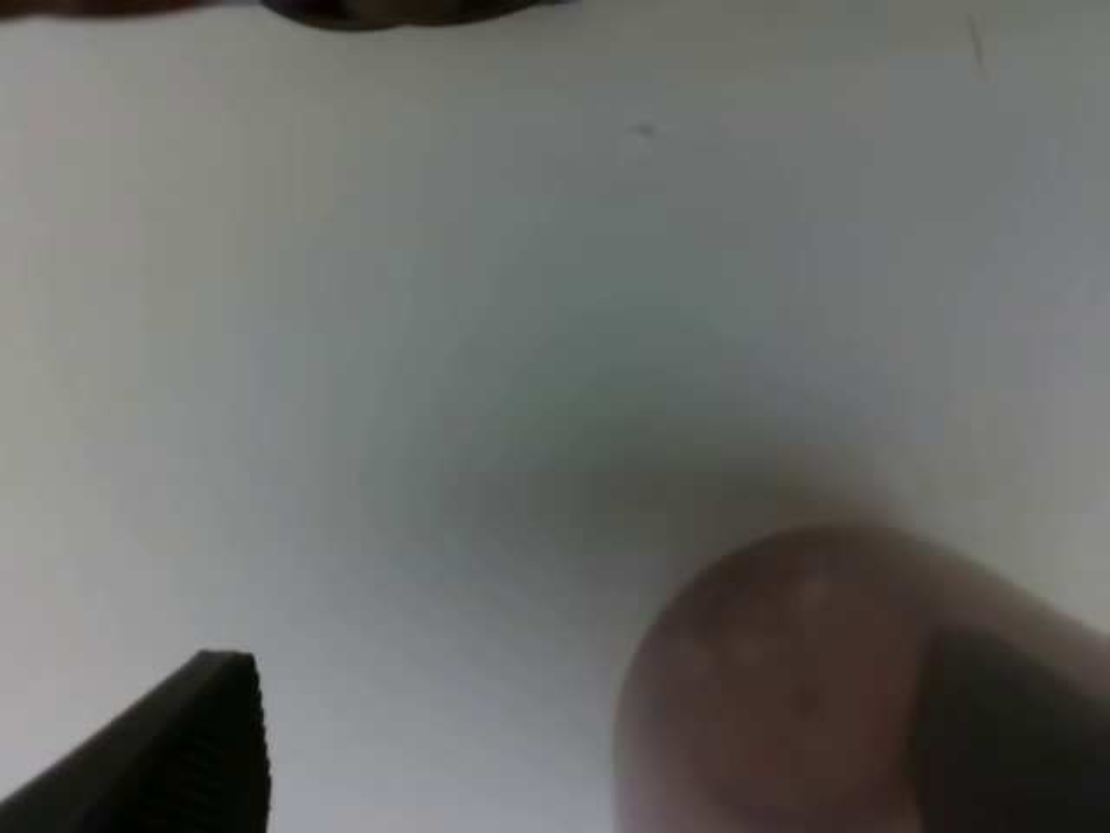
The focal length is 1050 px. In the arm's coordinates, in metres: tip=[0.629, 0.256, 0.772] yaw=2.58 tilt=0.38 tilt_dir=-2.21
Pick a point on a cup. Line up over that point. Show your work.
Cup: at (779, 695)
Spot straight below the gripper: (578, 614)
Gap right in the image ≈ 0.029 m
Gap up in the image ≈ -0.010 m
Image right, in the arm's axes = (cos(yaw), sin(yaw)) = (cos(2.58), sin(2.58)) = (-0.846, 0.533)
Image up, in the arm's axes = (-sin(yaw), cos(yaw)) = (-0.533, -0.846)
Move = gap right × image right + gap up × image up = 0.029 × (-0.846, 0.533) + (-0.010) × (-0.533, -0.846) = (-0.019, 0.024) m
Goal = tip + move = (0.629, 0.256) + (-0.019, 0.024) = (0.610, 0.280) m
Length of the move = √((-0.019)² + 0.024²) = 0.031 m
Lined up before moving (within 0.02 m)? 0.031 ≥ 0.02, so no
